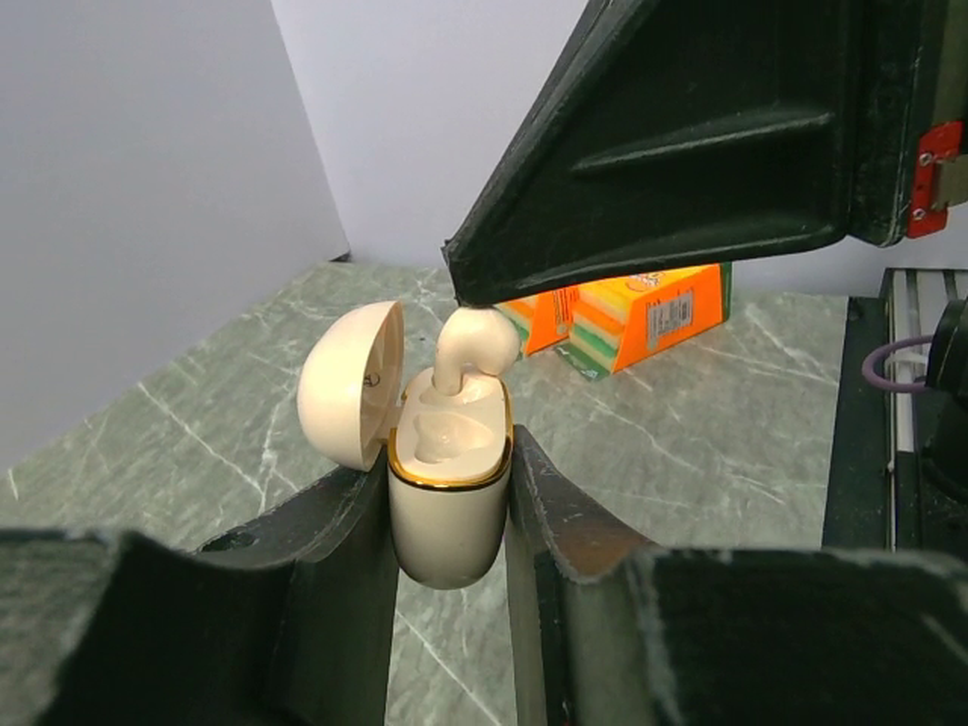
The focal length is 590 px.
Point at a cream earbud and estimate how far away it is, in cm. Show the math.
Location: (478, 339)
Opposite edges: (437, 352), (518, 352)
Span in the image = 518 - 437 = 81 px
Physical span ≈ 1.8 cm
Depth = focal length * physical span / span in the image = 590 * 1.8 / 81 = 13.1 cm
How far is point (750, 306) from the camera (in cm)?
58.6
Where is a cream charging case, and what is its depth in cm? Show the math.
Location: (448, 445)
Opposite edges: (338, 320), (500, 540)
Span in the image = sqrt((500 - 338)^2 + (540 - 320)^2) = 273 px
Physical span ≈ 5.2 cm
Depth = focal length * physical span / span in the image = 590 * 5.2 / 273 = 11.2 cm
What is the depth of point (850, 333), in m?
0.530
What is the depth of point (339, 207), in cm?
89.6
